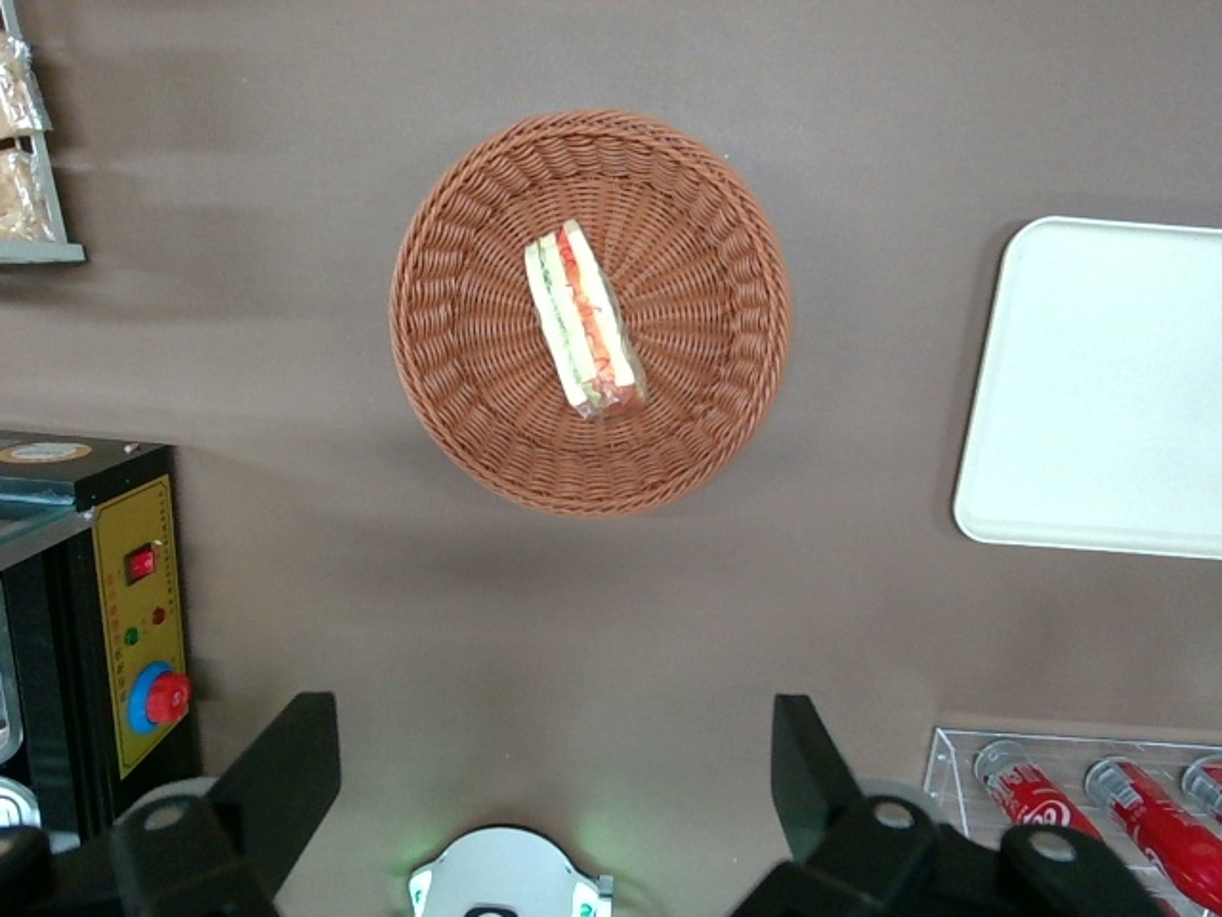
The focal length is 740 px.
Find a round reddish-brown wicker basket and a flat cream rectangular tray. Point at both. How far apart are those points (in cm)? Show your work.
Round reddish-brown wicker basket: pixel (459, 411), depth ≈ 58.5 cm
Flat cream rectangular tray: pixel (1108, 390), depth ≈ 60.0 cm
Offset in the image plane ≈ 52.6 cm
Depth offset = 60.0 - 58.5 = 1.5 cm
Straight-line distance = √(offset in the image plane² + depth offset²) = √(52.6² + 1.5²) = 52.6 cm
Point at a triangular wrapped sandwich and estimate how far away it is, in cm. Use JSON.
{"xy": [579, 321], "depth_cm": 50.1}
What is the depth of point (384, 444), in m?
0.626
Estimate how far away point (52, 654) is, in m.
0.518
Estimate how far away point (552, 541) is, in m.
0.646
